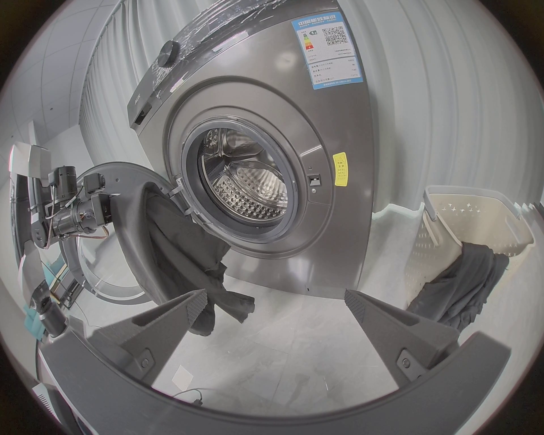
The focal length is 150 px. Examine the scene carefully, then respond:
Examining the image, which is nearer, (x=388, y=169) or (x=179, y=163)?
(x=179, y=163)

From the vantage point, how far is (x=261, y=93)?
0.183m

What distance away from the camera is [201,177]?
16.52 inches

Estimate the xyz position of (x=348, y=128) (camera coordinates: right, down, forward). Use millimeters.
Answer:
(106, -124, 171)

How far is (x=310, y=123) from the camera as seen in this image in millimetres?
188

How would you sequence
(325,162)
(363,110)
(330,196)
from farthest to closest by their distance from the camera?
(330,196), (325,162), (363,110)

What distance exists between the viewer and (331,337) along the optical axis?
375 millimetres

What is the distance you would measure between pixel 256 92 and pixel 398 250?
770 millimetres

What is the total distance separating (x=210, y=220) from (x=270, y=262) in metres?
0.232

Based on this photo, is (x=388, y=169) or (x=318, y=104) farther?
(x=388, y=169)

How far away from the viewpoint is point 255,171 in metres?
0.636

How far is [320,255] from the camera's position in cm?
35.0

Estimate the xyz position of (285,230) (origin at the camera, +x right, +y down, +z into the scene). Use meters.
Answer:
(0.031, 0.032, 0.346)

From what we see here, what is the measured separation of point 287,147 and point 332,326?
1.788 ft

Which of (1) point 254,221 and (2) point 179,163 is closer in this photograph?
(2) point 179,163

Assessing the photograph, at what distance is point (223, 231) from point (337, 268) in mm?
355

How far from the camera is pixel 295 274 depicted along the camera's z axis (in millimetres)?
449

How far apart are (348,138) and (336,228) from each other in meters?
0.171

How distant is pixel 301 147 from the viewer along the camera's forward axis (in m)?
0.222

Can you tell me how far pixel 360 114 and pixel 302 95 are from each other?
0.276 feet

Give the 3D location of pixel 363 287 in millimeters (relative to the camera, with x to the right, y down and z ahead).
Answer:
(349, 270, 474)

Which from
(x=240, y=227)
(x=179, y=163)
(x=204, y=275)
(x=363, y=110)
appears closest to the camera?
(x=363, y=110)

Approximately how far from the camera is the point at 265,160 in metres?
0.573
